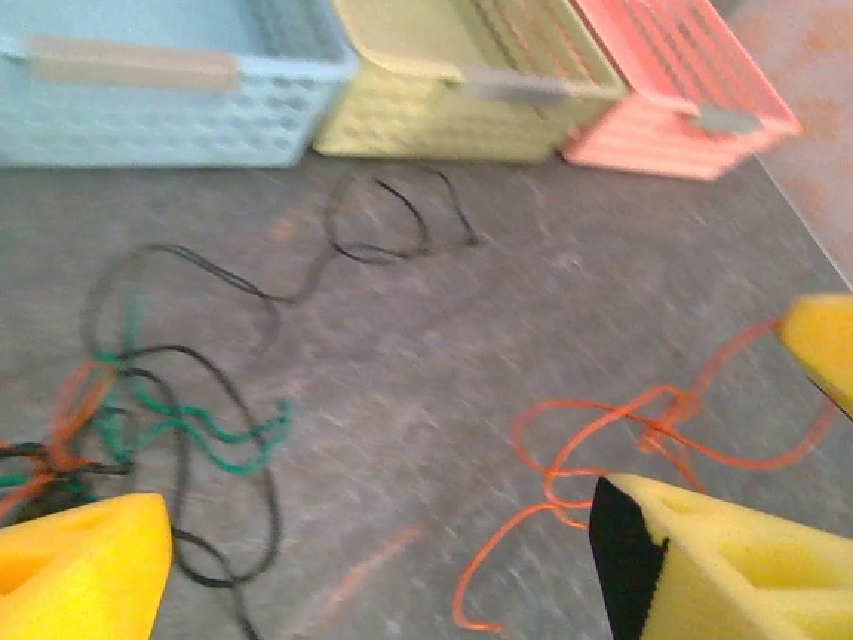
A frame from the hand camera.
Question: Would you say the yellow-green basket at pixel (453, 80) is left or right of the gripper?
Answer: right

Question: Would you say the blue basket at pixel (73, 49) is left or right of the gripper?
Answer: left

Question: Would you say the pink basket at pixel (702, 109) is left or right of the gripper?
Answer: right

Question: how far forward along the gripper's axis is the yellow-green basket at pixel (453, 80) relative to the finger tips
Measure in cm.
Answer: roughly 26.5 cm

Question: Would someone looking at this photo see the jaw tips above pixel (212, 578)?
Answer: yes

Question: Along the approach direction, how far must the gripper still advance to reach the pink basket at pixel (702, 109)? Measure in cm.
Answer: roughly 37.1 cm

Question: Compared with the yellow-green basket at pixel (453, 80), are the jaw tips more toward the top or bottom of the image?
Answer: bottom

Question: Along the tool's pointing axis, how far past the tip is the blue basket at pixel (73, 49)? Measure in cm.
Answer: roughly 16.4 cm

